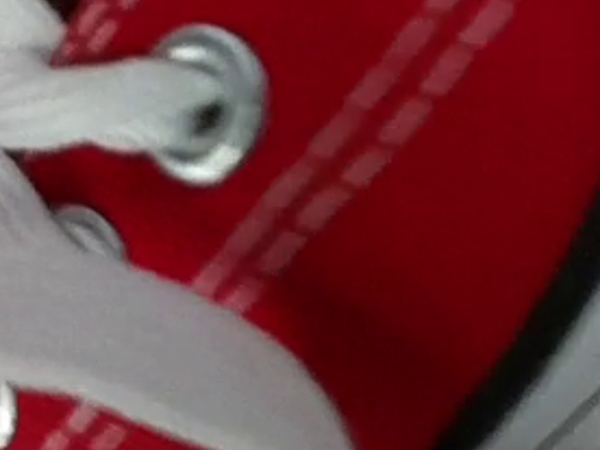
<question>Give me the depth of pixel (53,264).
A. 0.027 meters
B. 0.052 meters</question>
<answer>B.</answer>
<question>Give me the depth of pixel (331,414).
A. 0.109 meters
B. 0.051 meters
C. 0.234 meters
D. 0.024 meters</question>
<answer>B.</answer>
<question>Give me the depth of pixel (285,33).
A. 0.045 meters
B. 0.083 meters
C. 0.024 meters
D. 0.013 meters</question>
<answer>A.</answer>
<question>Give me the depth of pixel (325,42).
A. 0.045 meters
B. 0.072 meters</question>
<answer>A.</answer>
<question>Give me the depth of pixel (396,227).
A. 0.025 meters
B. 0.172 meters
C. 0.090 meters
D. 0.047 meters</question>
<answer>D.</answer>
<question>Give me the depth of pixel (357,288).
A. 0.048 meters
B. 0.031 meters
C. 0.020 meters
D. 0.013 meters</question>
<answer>A.</answer>
